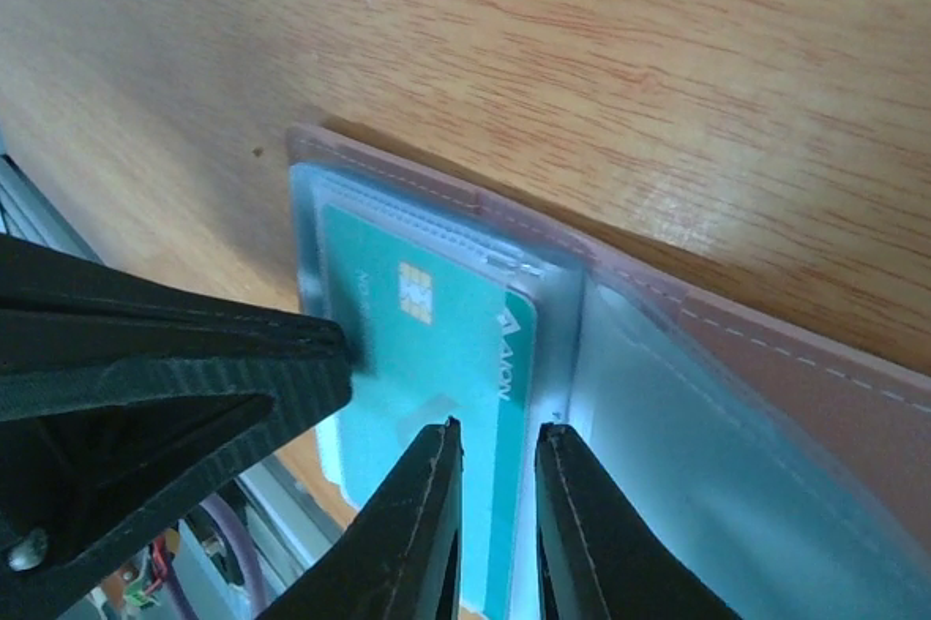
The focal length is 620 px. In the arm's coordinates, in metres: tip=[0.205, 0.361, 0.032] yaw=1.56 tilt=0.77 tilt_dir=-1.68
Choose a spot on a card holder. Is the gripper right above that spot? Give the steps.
Card holder: pixel (780, 455)
Going straight down, the gripper lands at: (547, 421)
Error right in the picture ≈ 0.034 m
Error up in the picture ≈ 0.010 m (as if seen from straight overhead; perspective puts the point's pixel below the landing spot)
Picture right, in the arm's axes = (cos(yaw), sin(yaw)) = (cos(1.56), sin(1.56)) = (0.011, 1.000)
Picture up, in the arm's axes = (-sin(yaw), cos(yaw)) = (-1.000, 0.011)
Move = error right × picture right + error up × picture up = 0.034 × (0.011, 1.000) + 0.010 × (-1.000, 0.011) = (-0.010, 0.034) m
New position = tip + move = (0.205, 0.361) + (-0.010, 0.034) = (0.195, 0.395) m
Distance to move = √((-0.010)² + 0.034²) = 0.035 m
Lined up (within 0.02 m)? 0.035 ≥ 0.02, so no
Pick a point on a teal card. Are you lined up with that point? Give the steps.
Teal card: pixel (441, 336)
Going straight down, the gripper lands at: (547, 421)
Error right in the picture ≈ -0.023 m
Error up in the picture ≈ 0.009 m
Picture right, in the arm's axes = (cos(yaw), sin(yaw)) = (cos(1.56), sin(1.56)) = (0.011, 1.000)
Picture up, in the arm's axes = (-sin(yaw), cos(yaw)) = (-1.000, 0.011)
Move = error right × picture right + error up × picture up = -0.023 × (0.011, 1.000) + 0.009 × (-1.000, 0.011) = (-0.009, -0.023) m
New position = tip + move = (0.205, 0.361) + (-0.009, -0.023) = (0.196, 0.338) m
Distance to move = √((-0.009)² + (-0.023)²) = 0.025 m
Lined up (within 0.02 m)? 0.025 ≥ 0.02, so no
